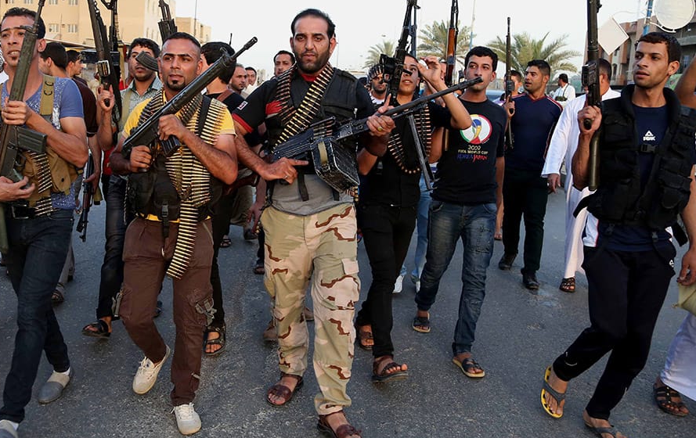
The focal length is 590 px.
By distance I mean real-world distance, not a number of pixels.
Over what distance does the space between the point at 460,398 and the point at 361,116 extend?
1.92m

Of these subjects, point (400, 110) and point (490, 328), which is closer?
point (400, 110)

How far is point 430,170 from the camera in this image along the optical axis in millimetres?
4218

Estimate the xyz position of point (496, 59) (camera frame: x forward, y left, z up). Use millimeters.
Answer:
(4558, -1158, 1247)

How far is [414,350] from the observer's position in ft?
14.9

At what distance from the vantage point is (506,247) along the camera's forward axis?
6829 mm

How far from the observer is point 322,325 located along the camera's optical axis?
3.37 m

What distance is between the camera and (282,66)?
742cm

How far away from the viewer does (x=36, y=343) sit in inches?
124

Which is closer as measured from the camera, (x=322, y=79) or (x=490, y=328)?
(x=322, y=79)

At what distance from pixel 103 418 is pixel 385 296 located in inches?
73.9

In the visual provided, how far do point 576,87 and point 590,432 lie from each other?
25.5m

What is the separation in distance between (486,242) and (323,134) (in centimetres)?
159

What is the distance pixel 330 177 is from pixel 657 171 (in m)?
1.81

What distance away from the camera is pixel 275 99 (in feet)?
11.5

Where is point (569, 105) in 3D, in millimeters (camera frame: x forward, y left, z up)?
(6357, -2408, 1230)

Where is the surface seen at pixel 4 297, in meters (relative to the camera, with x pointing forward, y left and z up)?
(5.21, 3.02, -0.69)

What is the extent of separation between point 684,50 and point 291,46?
5434 centimetres

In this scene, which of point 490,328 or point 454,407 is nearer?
point 454,407

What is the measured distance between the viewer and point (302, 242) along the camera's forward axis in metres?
3.41

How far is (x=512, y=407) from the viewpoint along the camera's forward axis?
3.73m
